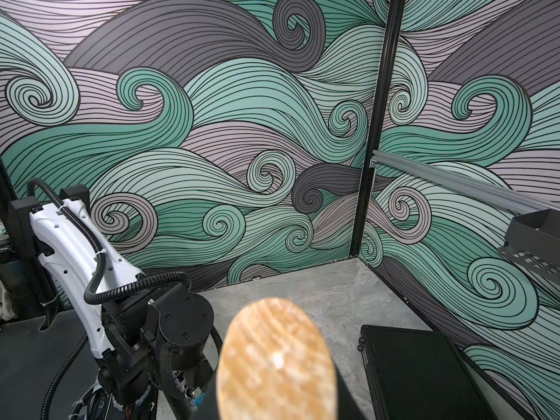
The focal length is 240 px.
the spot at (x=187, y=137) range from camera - 640mm.
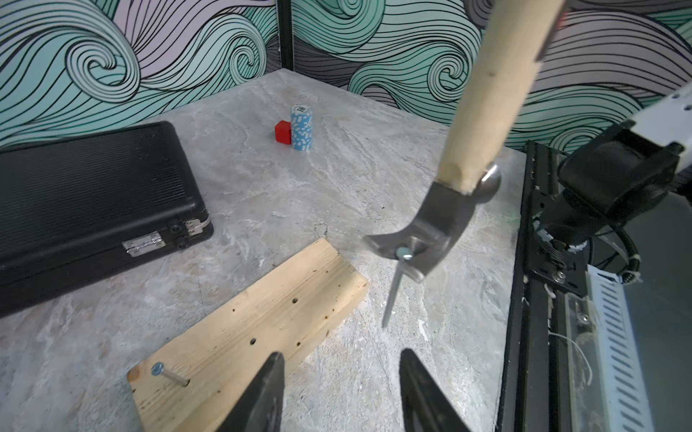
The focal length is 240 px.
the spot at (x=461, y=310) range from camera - 293mm.
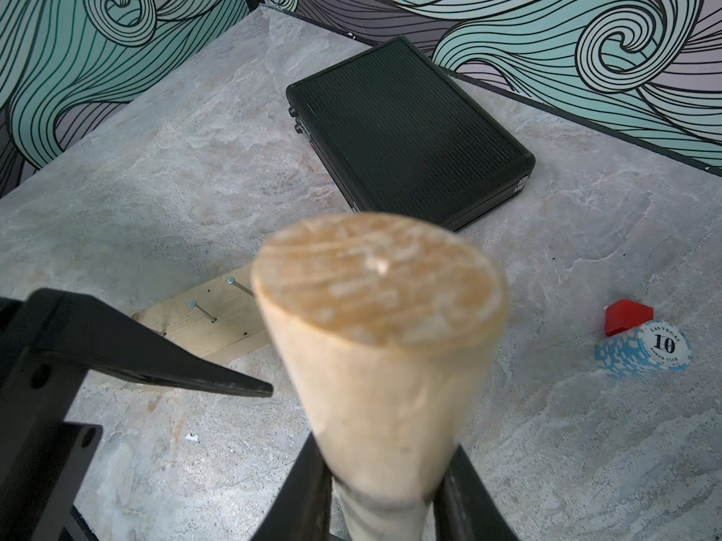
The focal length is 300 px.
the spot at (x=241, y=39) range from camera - 621mm.
